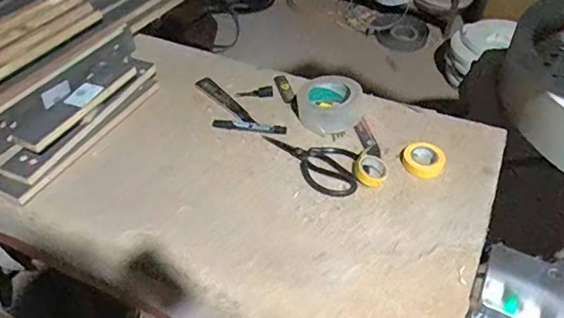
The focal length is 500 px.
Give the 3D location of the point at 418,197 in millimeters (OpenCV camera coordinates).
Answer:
(207, 58, 764)

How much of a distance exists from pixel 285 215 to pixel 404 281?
0.192 m

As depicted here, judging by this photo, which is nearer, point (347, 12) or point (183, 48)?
point (183, 48)

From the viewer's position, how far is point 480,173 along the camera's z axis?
802 millimetres

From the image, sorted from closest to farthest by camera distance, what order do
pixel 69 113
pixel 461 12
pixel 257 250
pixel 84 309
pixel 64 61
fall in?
1. pixel 257 250
2. pixel 69 113
3. pixel 64 61
4. pixel 84 309
5. pixel 461 12

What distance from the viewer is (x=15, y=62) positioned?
858 mm

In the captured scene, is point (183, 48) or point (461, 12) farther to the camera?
point (461, 12)

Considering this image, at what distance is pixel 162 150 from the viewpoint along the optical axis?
33.76 inches

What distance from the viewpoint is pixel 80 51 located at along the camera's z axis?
89.9 centimetres

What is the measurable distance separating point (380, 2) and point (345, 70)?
793 millimetres

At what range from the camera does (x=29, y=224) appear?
0.730m

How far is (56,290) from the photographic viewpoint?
4.482 feet

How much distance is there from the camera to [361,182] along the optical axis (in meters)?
0.783

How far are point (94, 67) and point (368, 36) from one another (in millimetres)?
1971

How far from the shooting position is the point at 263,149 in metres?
0.835

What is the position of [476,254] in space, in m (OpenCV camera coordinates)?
(0.266, 0.130, 0.690)

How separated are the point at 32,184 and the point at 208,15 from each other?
1.833 metres

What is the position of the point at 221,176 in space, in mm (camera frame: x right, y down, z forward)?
(-97, 29, 807)

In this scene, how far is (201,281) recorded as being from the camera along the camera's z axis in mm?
668

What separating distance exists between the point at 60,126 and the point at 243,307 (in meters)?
0.403

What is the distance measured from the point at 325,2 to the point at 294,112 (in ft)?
6.507

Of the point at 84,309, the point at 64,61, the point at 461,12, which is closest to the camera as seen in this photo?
the point at 64,61
